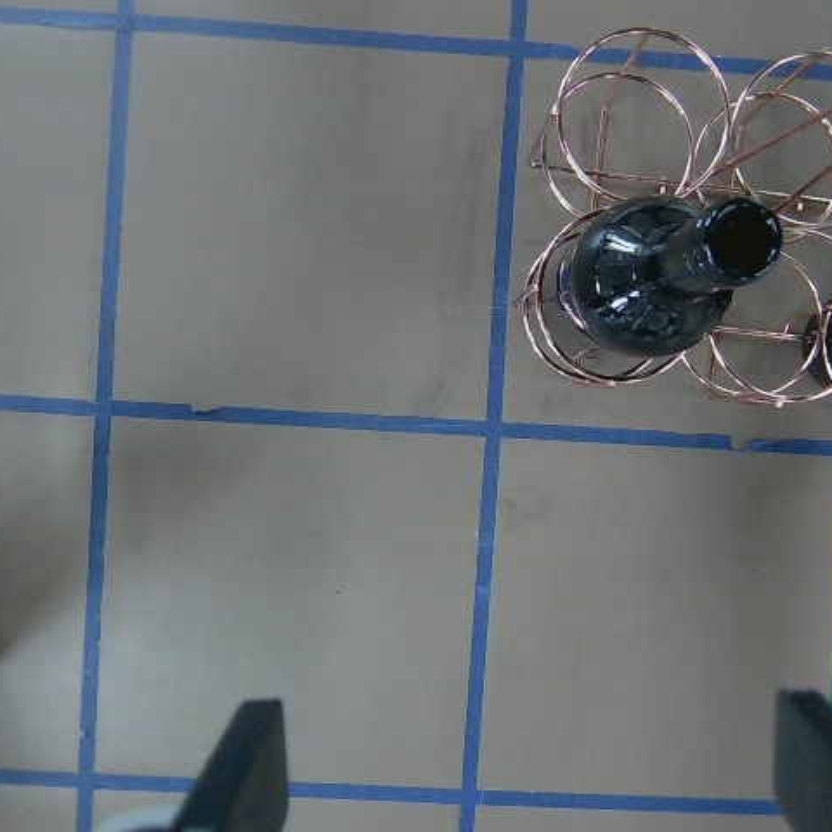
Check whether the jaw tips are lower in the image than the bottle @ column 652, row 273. yes
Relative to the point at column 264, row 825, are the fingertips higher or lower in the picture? higher
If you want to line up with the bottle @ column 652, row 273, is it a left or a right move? right
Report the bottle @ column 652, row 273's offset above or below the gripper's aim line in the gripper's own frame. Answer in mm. 96 mm up
